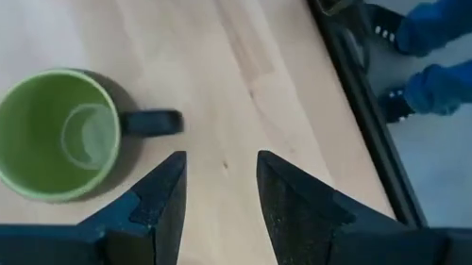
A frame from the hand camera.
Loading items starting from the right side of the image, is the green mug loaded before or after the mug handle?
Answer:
after
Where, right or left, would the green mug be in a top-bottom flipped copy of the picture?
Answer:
left
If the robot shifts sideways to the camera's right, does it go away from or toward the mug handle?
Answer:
away from
